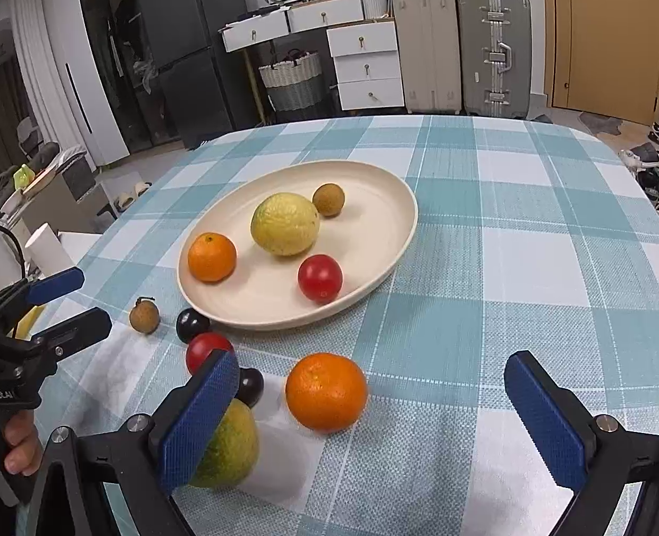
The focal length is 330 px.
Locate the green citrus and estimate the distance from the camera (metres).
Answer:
(230,449), 0.139 metres

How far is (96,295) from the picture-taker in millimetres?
332

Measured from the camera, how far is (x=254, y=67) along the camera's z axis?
190.0cm

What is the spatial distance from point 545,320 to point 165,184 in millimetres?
591

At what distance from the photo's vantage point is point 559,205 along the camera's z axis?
263mm

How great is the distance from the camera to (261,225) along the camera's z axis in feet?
0.836

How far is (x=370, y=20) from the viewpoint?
4.514 ft

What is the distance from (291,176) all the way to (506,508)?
1.192ft

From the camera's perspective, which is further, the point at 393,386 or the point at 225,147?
the point at 225,147

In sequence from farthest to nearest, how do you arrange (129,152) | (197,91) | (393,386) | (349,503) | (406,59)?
1. (129,152)
2. (197,91)
3. (406,59)
4. (393,386)
5. (349,503)

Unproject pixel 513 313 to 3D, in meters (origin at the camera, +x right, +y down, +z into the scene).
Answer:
(0.127, 0.033, 0.197)

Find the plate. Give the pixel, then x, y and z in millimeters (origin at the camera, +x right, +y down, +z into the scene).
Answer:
[383,195], at (53, -72, 311)

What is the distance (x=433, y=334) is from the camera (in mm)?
204

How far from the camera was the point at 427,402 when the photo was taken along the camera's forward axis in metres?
0.172

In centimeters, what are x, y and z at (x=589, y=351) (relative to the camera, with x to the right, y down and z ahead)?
(16.9, 5.7, 15.8)

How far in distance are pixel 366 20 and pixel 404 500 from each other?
1.936 meters

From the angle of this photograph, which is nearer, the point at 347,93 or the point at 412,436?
the point at 412,436

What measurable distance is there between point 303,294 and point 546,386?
196 mm

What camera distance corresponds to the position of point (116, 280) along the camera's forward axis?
1.125 feet
